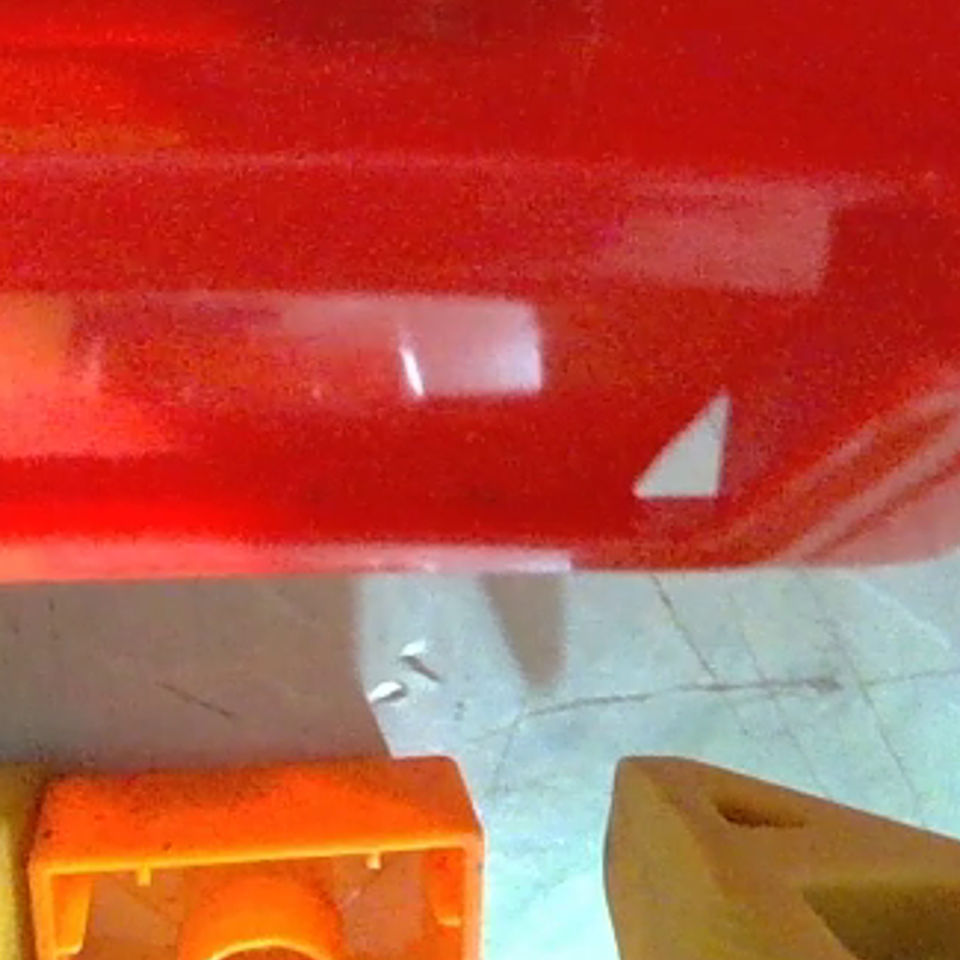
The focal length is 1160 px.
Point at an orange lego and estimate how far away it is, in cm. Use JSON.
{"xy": [249, 923], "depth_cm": 8.2}
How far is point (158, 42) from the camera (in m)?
0.078
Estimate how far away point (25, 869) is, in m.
0.081
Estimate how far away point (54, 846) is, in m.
0.082
